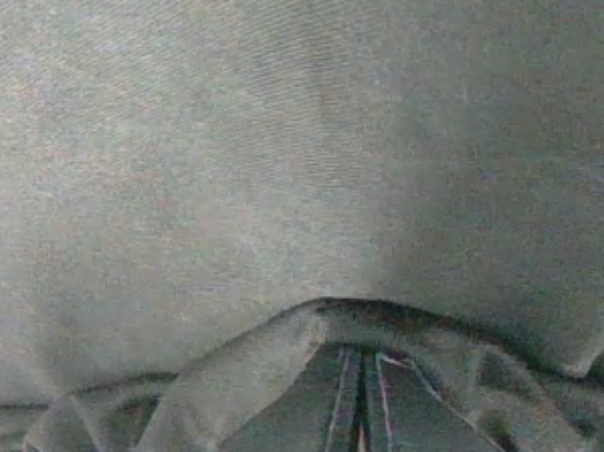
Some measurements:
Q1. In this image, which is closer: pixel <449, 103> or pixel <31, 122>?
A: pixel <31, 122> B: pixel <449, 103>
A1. B

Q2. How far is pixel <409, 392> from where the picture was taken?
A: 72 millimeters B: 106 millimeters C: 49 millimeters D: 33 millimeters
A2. B

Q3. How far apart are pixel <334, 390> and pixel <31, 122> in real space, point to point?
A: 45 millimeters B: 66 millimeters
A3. B

